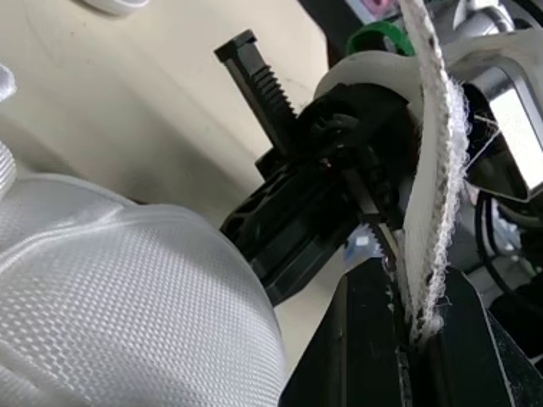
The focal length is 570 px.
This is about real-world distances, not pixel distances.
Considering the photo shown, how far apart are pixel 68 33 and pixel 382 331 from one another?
24.0 centimetres

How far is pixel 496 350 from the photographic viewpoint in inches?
2.49

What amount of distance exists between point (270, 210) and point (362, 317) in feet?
0.365

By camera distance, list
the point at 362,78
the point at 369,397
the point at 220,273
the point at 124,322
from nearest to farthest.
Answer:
the point at 369,397, the point at 124,322, the point at 220,273, the point at 362,78

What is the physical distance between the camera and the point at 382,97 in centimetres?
19.8

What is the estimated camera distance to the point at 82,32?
274 mm

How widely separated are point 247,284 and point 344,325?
76 millimetres

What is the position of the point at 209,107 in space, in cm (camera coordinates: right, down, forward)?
(-3.4, -5.3, 32.7)

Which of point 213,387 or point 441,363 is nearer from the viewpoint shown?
point 441,363

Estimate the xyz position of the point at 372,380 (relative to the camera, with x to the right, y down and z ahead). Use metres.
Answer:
(0.011, 0.020, 0.061)

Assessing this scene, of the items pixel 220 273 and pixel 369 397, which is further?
pixel 220 273

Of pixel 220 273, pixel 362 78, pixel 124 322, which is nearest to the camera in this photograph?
pixel 124 322

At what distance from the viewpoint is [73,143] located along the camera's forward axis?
0.224m

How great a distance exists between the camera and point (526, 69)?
0.145m

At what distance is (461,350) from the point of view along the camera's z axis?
0.207ft

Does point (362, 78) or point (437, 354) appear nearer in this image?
point (437, 354)

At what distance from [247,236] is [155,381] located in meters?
0.084

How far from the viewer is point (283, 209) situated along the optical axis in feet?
0.590

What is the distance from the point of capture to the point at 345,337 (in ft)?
0.221

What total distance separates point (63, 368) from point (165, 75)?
0.808ft

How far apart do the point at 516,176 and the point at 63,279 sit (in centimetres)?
11.5

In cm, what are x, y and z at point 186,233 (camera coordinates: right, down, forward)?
(-2.0, 0.8, 14.0)

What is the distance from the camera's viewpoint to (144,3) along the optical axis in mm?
311
